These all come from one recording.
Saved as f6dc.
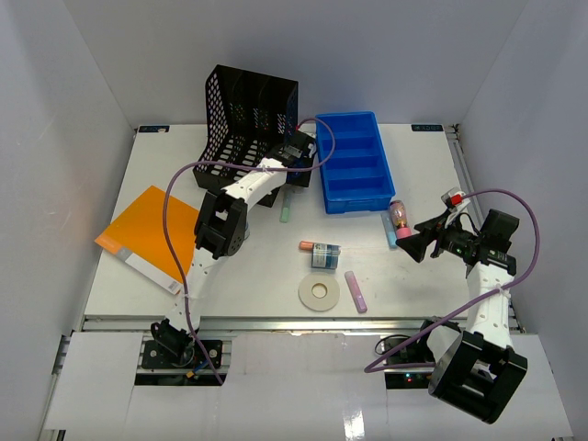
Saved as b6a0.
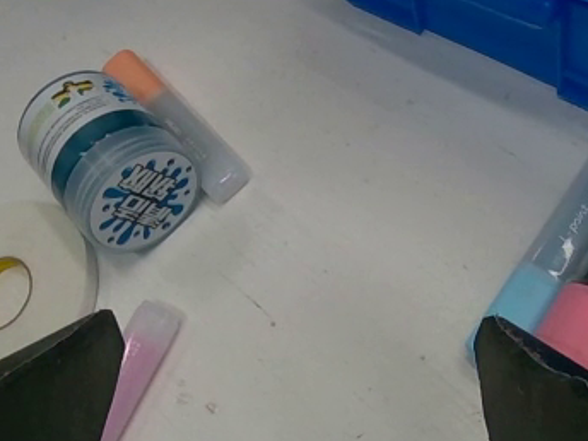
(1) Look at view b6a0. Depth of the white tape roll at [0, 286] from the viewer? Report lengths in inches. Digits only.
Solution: 14.6
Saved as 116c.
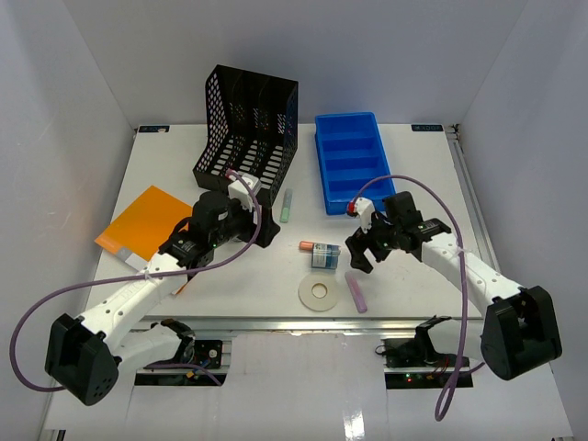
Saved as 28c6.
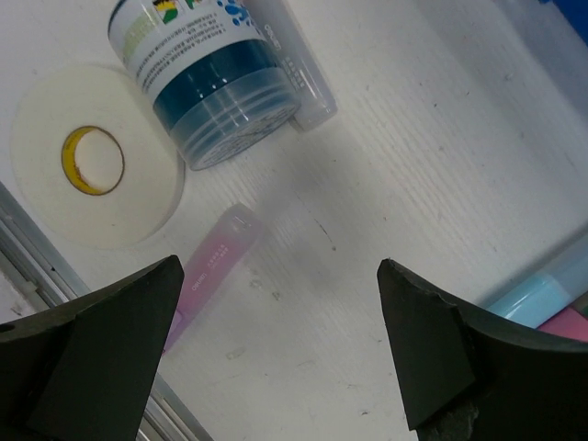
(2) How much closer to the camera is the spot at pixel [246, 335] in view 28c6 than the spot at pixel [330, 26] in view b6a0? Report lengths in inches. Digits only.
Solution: 5.5
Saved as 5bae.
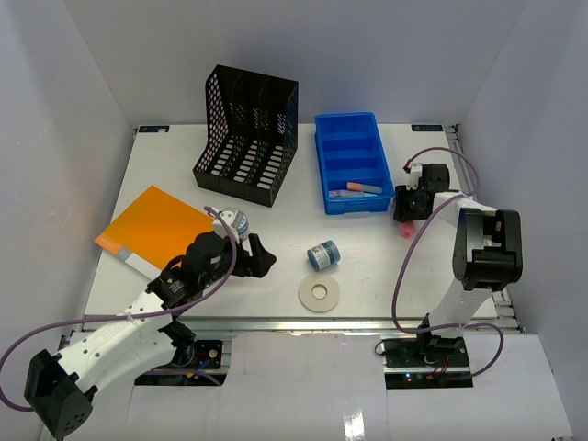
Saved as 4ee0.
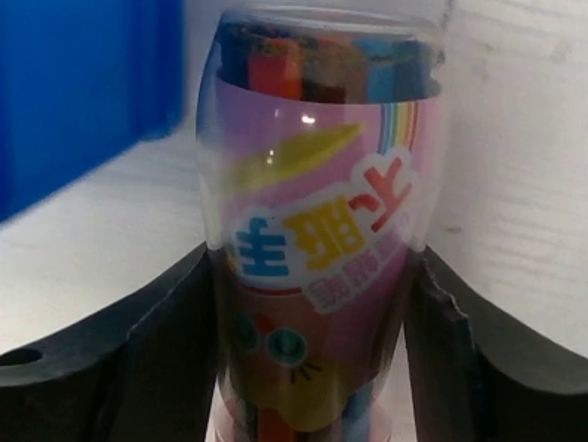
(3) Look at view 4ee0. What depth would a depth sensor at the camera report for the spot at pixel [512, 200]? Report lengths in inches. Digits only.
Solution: 5.5
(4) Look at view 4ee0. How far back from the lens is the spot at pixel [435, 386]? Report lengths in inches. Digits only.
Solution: 4.0
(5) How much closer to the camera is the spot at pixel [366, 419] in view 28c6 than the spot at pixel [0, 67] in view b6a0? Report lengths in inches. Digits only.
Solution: 8.2
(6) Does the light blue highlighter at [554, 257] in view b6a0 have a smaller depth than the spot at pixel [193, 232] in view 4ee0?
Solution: Nope.
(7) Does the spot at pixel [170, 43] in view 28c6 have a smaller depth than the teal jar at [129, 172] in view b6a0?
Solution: Yep.
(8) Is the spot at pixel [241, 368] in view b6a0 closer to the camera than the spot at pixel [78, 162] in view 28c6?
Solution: Nope.
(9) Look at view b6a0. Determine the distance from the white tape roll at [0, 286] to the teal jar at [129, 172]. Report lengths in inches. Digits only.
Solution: 4.8
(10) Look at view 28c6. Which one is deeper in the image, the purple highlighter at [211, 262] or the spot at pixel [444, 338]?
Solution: purple highlighter at [211, 262]
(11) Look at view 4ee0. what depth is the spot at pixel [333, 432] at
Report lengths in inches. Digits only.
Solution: 5.0
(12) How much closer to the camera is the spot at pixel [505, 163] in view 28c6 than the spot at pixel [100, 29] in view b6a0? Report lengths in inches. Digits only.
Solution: 9.3
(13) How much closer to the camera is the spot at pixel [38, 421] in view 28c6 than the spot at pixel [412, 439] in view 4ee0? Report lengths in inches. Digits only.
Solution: 3.9
